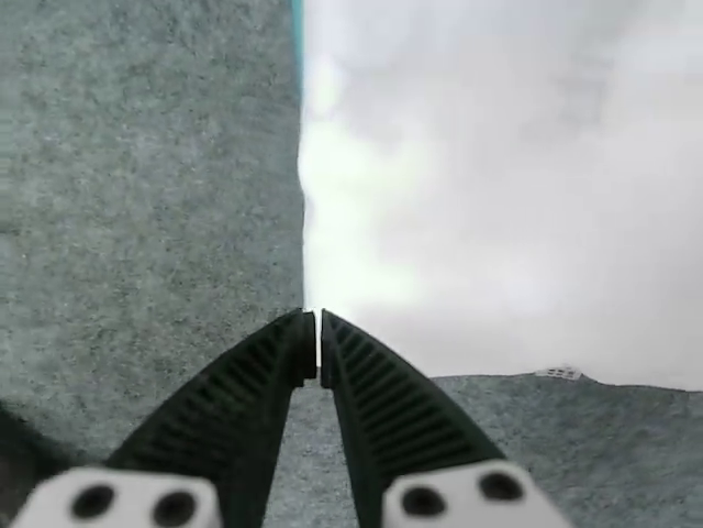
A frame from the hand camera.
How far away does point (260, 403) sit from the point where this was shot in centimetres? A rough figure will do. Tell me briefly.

10cm or so.

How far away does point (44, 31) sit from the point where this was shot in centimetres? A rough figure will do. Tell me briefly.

Around 17cm.

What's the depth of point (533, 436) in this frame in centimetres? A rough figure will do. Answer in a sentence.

That's 23cm.

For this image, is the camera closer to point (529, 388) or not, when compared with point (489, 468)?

nope

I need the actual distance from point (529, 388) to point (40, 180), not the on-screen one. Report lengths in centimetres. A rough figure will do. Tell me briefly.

22cm or so.

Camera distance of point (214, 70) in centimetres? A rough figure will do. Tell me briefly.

Approximately 18cm.

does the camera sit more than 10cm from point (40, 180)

yep

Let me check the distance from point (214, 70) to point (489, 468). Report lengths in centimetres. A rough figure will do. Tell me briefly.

About 15cm, straight-line.

